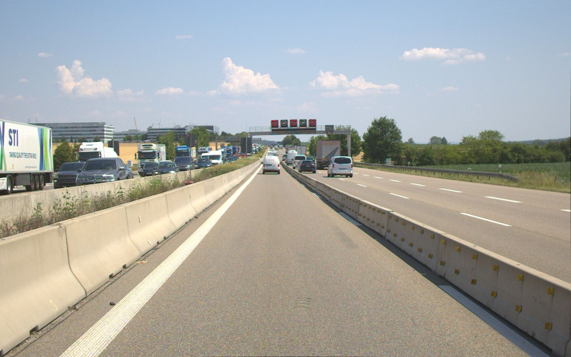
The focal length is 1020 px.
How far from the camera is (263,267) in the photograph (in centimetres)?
1449

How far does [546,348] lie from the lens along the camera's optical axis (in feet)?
27.6

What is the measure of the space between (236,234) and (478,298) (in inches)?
395

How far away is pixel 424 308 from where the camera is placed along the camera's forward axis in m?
10.5

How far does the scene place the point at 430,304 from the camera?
1088 centimetres

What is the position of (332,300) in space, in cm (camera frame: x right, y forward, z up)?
(53, 1115, -137)

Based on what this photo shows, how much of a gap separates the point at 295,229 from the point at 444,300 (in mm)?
11434

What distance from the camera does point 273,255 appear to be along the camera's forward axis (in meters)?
16.3

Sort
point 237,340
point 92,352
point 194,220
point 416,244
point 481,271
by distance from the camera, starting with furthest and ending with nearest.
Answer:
point 194,220 → point 416,244 → point 481,271 → point 237,340 → point 92,352

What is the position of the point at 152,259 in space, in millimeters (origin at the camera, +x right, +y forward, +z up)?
(-1979, 15375, -1273)

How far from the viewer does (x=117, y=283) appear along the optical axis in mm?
12606

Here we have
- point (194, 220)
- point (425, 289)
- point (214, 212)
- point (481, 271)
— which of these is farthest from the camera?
point (214, 212)

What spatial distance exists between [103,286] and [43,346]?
134 inches

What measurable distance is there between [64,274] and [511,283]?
449 cm

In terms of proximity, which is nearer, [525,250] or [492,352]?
[492,352]

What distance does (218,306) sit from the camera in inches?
419

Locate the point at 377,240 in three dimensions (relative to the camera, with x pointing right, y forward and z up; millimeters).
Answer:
(1817, 19700, -1255)

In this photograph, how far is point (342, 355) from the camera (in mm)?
8039

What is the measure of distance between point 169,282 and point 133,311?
2.35m

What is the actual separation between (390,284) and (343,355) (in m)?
4.82

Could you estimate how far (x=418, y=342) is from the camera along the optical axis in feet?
28.4

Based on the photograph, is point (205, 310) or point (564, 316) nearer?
point (564, 316)
